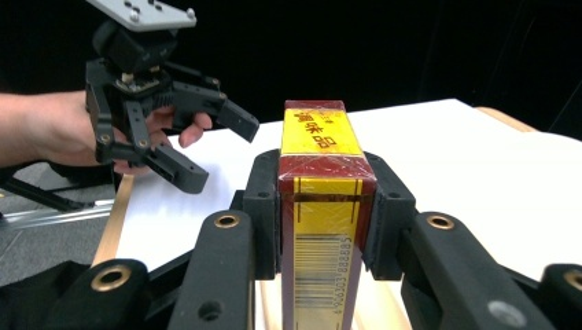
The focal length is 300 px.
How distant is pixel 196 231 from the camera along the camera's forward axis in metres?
0.269

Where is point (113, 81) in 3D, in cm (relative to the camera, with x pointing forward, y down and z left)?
(21.4, -6.0, 12.8)

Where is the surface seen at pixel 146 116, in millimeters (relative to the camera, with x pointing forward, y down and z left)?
(230, -38, 112)

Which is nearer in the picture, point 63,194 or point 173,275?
point 173,275

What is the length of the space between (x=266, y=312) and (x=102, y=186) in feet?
5.033

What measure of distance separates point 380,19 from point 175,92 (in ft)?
2.800

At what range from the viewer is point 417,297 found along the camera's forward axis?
69mm

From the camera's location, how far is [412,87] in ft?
3.617

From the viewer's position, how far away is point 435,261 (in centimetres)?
6.0

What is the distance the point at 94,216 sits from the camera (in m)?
1.279

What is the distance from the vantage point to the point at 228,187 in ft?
1.051

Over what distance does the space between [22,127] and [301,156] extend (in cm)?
27.9

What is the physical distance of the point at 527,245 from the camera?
24.1 centimetres

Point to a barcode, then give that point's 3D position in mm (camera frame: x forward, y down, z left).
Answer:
(319,271), at (94, 34, -9)

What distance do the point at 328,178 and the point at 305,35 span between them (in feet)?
2.835

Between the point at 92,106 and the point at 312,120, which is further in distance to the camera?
the point at 92,106

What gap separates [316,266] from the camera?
9.3 centimetres

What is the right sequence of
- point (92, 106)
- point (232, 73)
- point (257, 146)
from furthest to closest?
point (232, 73) → point (257, 146) → point (92, 106)
